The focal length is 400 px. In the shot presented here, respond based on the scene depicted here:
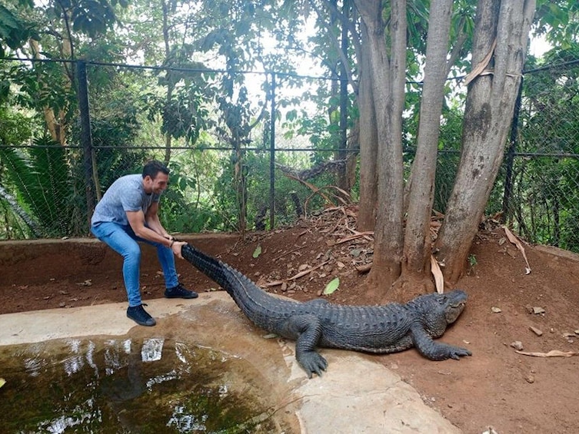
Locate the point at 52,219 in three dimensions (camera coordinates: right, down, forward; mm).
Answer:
(-2989, 29, 5055)

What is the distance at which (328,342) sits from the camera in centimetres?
303

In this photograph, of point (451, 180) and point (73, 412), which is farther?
point (451, 180)

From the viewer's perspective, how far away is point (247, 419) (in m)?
2.29

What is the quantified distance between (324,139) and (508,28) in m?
2.84

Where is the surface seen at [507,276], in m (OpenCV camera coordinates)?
(1.90, 0.52, 3.48)

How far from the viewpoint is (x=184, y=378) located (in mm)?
2729

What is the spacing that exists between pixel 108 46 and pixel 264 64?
2.10 m

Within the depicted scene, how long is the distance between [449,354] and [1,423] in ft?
9.29

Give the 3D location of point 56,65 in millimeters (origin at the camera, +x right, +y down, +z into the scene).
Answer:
(-2915, -1896, 5011)

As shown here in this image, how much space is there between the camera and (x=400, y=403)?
2.22 meters

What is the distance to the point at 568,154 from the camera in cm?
357

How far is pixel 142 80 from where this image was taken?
6713 millimetres

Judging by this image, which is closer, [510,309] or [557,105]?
[510,309]

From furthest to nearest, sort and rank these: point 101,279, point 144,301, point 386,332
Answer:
point 101,279, point 144,301, point 386,332

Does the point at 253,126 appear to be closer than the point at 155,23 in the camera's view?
Yes

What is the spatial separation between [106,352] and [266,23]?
4230 mm

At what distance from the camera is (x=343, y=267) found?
418 cm

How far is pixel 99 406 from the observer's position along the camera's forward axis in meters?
2.44

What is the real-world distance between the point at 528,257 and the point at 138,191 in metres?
3.49

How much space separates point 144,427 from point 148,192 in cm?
193

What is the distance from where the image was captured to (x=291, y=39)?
592 centimetres

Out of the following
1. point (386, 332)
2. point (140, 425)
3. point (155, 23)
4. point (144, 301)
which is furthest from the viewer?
point (155, 23)
